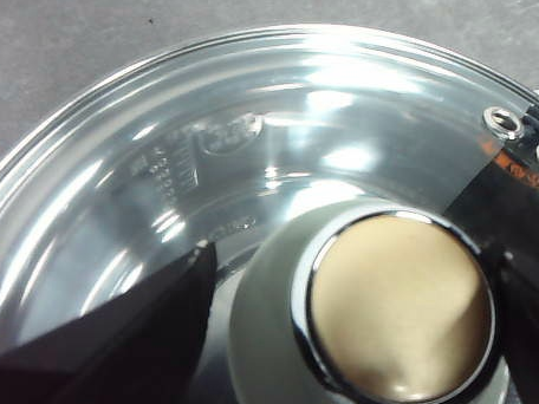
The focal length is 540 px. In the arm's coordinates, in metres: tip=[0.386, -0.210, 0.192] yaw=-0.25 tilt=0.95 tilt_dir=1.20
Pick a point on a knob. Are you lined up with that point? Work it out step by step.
Knob: at (394, 320)
Spot straight below the gripper: (348, 258)
Offset right in the image ≈ 0.007 m
Offset up in the image ≈ -0.019 m
Image right, in the arm's axes = (cos(yaw), sin(yaw)) = (cos(-0.25), sin(-0.25)) = (0.969, -0.247)
Image up, in the arm's axes = (-sin(yaw), cos(yaw)) = (0.247, 0.969)
Move = offset right × image right + offset up × image up = 0.007 × (0.969, -0.247) + (-0.019) × (0.247, 0.969) = (0.002, -0.020) m
Target = tip + move = (0.386, -0.210) + (0.002, -0.020) = (0.388, -0.230) m
Distance to move = √(0.002² + (-0.020)²) = 0.02010 m
Lined up (within 0.02 m)? 0.02010 ≥ 0.02, so no
